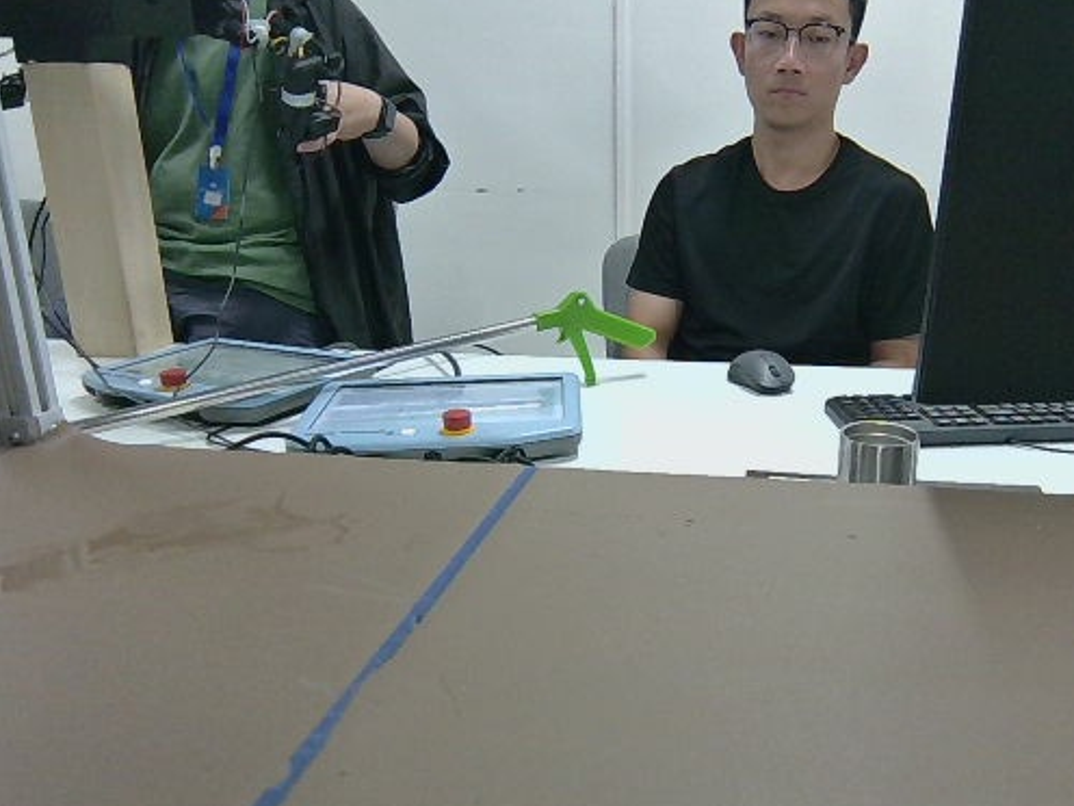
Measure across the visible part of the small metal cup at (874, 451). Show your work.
Actual size ≈ 5.5 cm
Edge pixels: (839, 450), (916, 454)
Size in the image = sqrt((916 - 839)^2 + (454 - 450)^2) = 77 px
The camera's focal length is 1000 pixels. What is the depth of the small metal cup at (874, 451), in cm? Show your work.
Distance from the camera = focal length * actual size / size in the image = 1000 * 5.5 / 77 = 71.4 cm
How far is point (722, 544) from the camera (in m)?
0.60
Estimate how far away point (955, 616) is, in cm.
51.5
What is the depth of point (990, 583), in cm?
54.9
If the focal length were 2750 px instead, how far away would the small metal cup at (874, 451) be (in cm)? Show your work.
Distance from the camera = focal length * actual size / size in the image = 2750 * 5.5 / 77 = 196.4 cm
